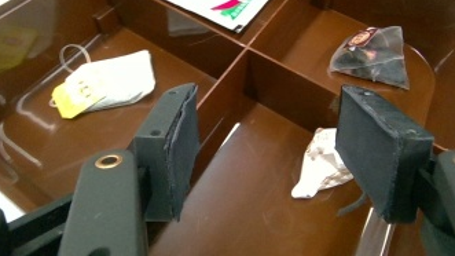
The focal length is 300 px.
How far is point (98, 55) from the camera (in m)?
0.223
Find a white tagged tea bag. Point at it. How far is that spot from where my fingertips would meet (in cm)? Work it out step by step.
Where the fingertips would meet: at (267, 110), depth ≈ 11.4 cm
White tagged tea bag: at (109, 83), depth ≈ 20.2 cm
Ahead = object depth - fingertip depth = 20.2 - 11.4 = 8.8 cm
Right of the fingertips ≈ -10.0 cm
Down from the fingertips ≈ -1.3 cm
Total distance = sqrt(ahead^2 + right^2 + down^2) = sqrt(8.8^2 + (-10.0)^2 + (-1.3)^2) = 13.4 cm
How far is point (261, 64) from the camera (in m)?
0.178
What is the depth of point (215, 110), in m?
0.175
